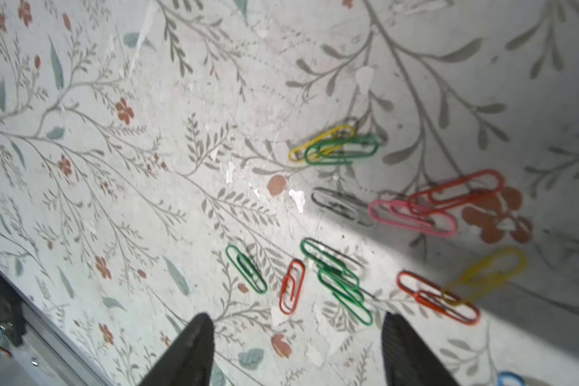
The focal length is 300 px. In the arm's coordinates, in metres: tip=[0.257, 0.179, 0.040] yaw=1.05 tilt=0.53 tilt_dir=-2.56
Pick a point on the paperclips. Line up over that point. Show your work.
Paperclips: at (339, 281)
Going straight down, the gripper lands at: (342, 273)
Gap right in the picture ≈ -0.001 m
Gap up in the picture ≈ -0.004 m
Picture right, in the arm's axes = (cos(yaw), sin(yaw)) = (cos(1.05), sin(1.05)) = (0.498, 0.867)
Picture up, in the arm's axes = (-sin(yaw), cos(yaw)) = (-0.867, 0.498)
Move = gap right × picture right + gap up × picture up = -0.001 × (0.498, 0.867) + (-0.004) × (-0.867, 0.498) = (0.003, -0.003) m
New position = tip + move = (0.257, 0.179) + (0.003, -0.003) = (0.260, 0.176) m
Length of the move = √(0.003² + (-0.003)²) = 0.004 m
Lined up before the move (within 0.02 m)? 0.004 < 0.02, so yes
